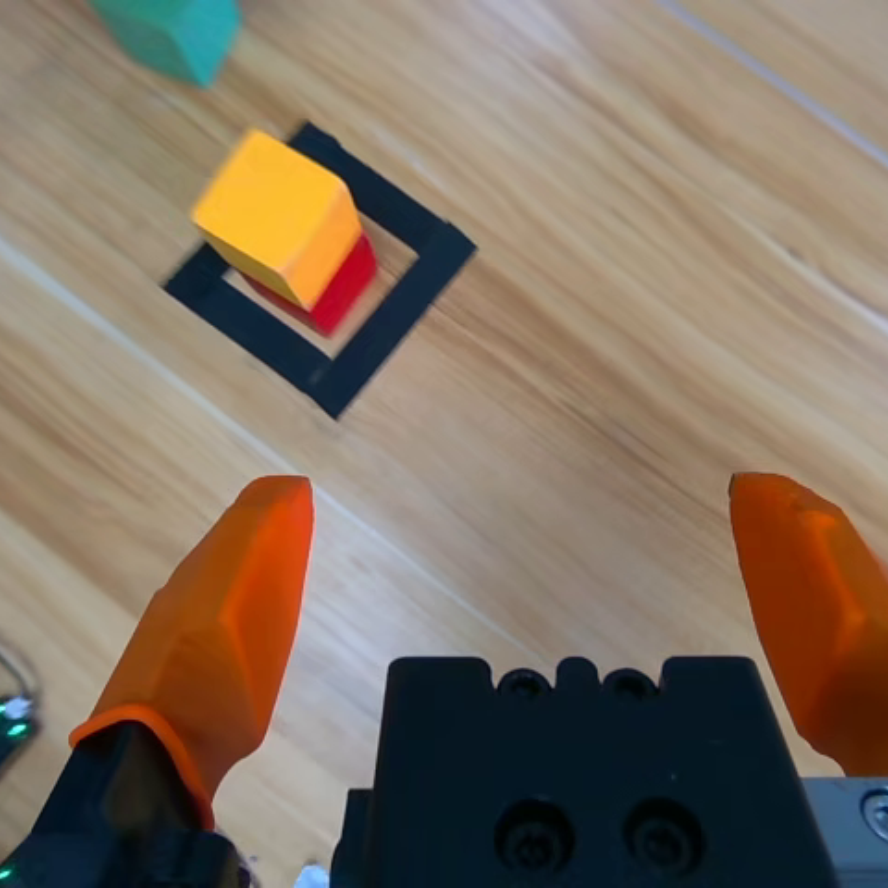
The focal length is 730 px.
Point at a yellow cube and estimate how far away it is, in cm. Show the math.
Location: (278, 213)
Endpoints: (217, 176), (343, 260)
Size in pixels = sqrt((343 - 217)**2 + (260 - 176)**2) = 151 px
Physical size ~ 5.2 cm
Depth = focal length * physical size / size in pixels = 730 * 5.2 / 151 = 25.1 cm
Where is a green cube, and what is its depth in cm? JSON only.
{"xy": [184, 37], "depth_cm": 30.6}
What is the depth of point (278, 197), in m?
0.25
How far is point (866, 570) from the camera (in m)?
0.11
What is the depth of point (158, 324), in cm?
32.4
